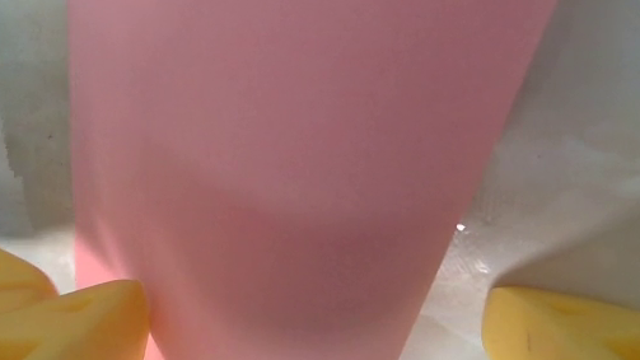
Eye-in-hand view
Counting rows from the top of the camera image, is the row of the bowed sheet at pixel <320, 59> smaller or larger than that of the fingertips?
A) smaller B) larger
A
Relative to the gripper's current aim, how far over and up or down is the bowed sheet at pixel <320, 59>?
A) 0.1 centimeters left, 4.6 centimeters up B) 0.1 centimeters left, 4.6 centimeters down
A
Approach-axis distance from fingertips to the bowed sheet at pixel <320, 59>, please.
0.6 centimeters
